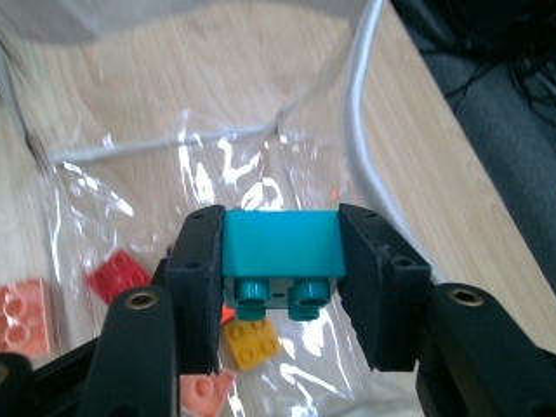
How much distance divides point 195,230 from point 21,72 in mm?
308

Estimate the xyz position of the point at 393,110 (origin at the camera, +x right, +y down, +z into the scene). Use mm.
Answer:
(118, -101, 398)

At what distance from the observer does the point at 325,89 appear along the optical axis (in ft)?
1.247

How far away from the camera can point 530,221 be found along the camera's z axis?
133.8 cm

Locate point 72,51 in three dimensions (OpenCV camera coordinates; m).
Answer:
(-0.179, -0.137, 0.314)

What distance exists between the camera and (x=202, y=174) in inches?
12.01

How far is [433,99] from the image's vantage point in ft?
1.387

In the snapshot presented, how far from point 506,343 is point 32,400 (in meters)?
0.070

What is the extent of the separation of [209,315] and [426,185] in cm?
34.4

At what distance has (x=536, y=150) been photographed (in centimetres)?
148.4

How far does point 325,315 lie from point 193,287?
241mm

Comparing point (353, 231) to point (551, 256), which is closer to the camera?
point (353, 231)

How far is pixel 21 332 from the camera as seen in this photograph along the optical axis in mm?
210

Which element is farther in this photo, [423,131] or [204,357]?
[423,131]

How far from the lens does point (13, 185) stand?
258mm

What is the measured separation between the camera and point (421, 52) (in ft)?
4.923

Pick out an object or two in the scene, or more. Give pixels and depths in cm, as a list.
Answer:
- teal brick (280,242): 9.2 cm

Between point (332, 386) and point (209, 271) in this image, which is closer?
point (209, 271)
